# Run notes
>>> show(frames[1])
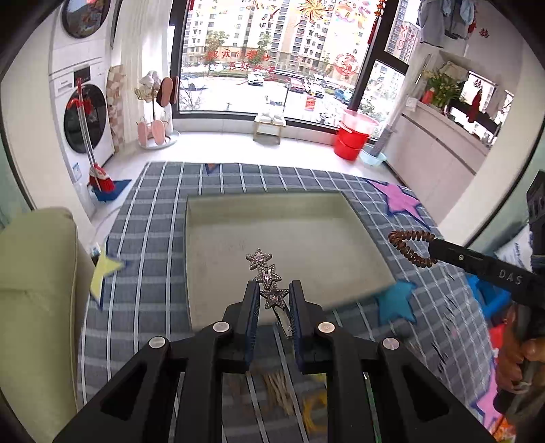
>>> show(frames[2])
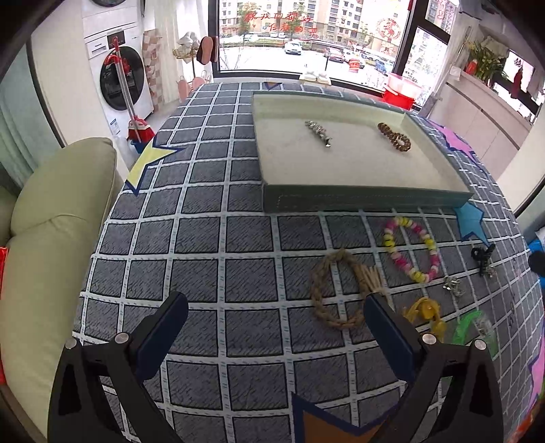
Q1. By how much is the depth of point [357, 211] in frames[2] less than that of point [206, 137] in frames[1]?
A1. 148.6 cm

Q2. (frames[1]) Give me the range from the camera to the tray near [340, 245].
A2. 34.6 cm

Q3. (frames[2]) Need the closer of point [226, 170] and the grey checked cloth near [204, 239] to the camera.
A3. The grey checked cloth near [204, 239]

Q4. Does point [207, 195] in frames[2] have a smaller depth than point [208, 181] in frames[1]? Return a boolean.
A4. True

